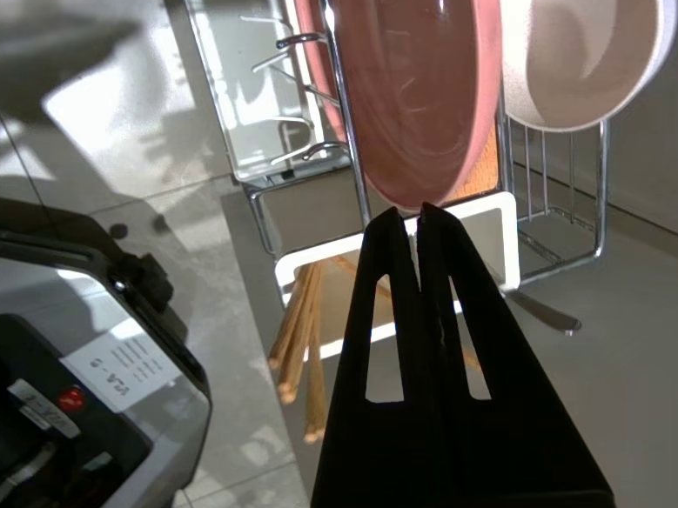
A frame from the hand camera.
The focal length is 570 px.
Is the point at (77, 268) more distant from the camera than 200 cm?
No

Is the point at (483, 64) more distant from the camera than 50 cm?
No

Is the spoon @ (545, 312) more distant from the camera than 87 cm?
No

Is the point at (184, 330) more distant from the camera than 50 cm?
Yes

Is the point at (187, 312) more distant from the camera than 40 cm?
Yes

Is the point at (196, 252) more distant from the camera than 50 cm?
Yes

